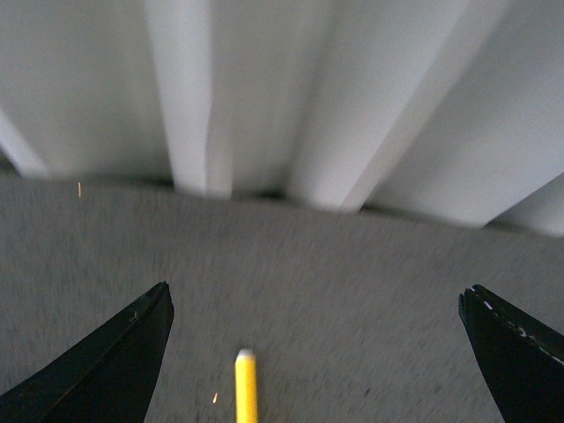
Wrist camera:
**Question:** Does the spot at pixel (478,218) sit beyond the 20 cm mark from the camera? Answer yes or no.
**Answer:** Yes

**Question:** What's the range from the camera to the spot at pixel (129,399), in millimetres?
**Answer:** About 78 mm.

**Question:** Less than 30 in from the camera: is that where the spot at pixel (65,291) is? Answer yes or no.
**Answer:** Yes

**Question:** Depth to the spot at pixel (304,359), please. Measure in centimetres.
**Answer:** Depth: 31.2 cm.

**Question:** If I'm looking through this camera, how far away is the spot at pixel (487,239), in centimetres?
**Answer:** Close to 42.5 cm.

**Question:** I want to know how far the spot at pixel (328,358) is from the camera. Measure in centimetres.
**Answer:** Approximately 31.6 cm.

